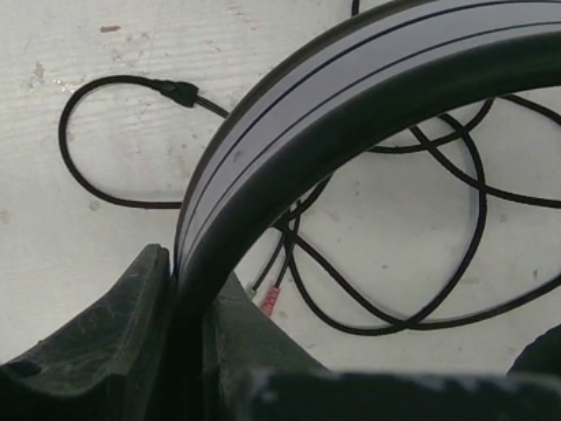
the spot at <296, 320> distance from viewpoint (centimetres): 38.9
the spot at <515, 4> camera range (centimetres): 9.9
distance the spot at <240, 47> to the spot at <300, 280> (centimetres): 15.2
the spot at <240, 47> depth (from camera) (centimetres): 36.0
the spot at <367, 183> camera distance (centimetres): 38.1
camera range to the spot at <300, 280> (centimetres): 38.4
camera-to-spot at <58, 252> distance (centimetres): 36.6
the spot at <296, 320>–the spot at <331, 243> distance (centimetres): 5.5
